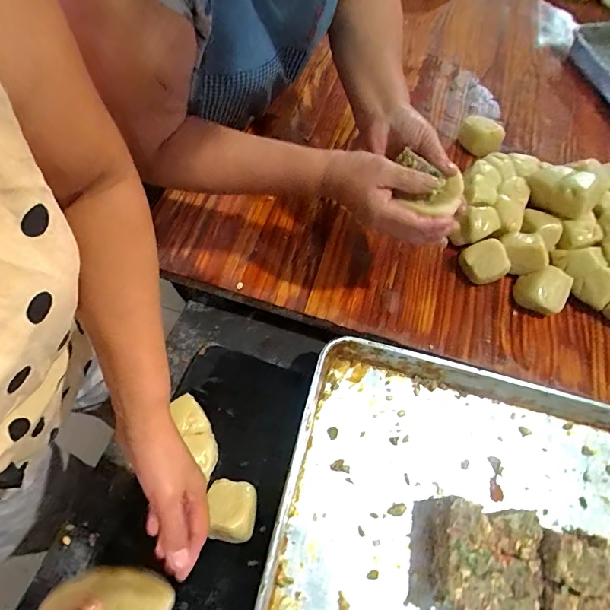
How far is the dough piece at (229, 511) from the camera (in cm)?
46.3
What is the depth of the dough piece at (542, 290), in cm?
57.9
